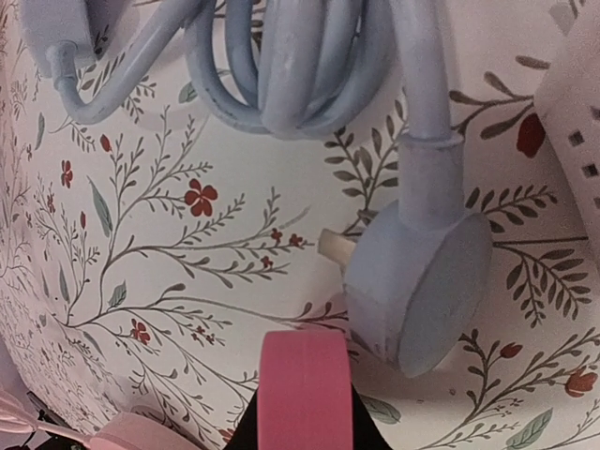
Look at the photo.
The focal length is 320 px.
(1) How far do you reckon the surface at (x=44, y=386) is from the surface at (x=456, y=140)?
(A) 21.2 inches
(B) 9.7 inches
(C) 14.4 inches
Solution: A
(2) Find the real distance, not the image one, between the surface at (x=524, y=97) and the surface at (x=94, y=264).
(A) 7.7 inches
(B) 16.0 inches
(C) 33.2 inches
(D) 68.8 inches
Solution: A
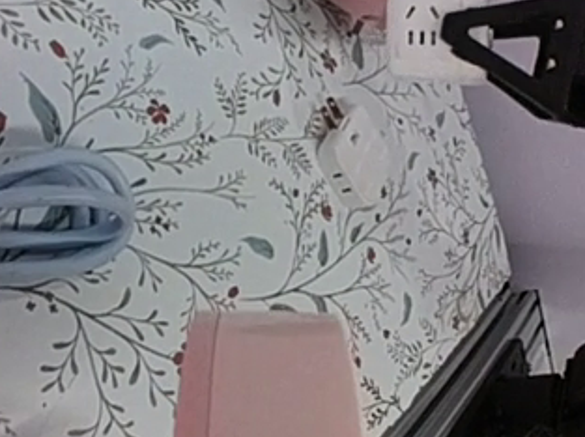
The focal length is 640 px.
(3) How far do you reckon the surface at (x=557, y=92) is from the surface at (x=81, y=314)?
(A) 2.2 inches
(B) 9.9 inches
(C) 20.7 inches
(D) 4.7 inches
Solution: B
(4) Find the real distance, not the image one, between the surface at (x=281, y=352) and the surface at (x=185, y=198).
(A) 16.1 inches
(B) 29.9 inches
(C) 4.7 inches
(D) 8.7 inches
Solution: D
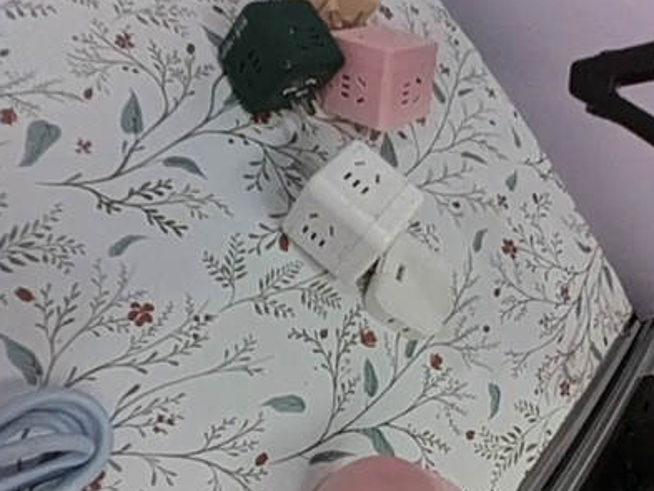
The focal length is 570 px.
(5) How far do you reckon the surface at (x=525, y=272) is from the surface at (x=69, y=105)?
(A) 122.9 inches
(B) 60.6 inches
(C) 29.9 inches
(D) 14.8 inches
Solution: D
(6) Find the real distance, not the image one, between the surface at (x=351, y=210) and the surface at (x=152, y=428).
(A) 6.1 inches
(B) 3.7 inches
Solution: A
